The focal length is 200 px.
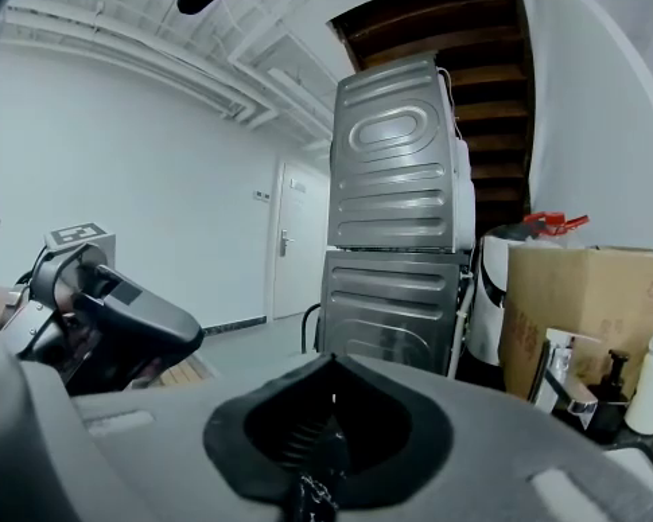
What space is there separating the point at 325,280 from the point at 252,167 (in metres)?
1.973

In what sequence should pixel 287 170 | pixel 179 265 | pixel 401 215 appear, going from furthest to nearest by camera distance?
pixel 287 170
pixel 179 265
pixel 401 215

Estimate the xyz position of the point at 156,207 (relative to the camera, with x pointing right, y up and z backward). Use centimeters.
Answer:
(-148.4, 45.1, -144.8)

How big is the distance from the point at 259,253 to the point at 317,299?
1369mm

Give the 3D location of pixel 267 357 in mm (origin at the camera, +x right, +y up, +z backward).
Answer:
(-545, -889, -1750)

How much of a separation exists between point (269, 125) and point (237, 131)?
51.7 cm

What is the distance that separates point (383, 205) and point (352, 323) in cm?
47.3

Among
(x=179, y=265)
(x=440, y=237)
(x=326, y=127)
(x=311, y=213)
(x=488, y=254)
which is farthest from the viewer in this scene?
(x=311, y=213)

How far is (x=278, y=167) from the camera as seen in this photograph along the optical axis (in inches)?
97.97

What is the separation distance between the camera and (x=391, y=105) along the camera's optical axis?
0.684 m

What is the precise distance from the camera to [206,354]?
1.633 m

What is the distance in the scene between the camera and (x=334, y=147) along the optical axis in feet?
2.768

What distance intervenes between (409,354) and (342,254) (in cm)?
45.1

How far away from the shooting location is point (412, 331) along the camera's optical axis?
2.126 ft

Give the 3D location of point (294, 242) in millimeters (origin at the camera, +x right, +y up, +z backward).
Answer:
(-459, 258, -2856)

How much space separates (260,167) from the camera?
2.282m

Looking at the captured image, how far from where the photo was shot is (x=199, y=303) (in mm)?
1846

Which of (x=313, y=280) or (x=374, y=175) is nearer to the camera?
(x=374, y=175)

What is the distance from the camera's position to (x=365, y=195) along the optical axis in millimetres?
758

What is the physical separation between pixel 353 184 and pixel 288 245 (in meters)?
2.094

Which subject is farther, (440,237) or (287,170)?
(287,170)

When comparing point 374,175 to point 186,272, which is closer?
point 374,175

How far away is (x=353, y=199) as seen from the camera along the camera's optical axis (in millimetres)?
789
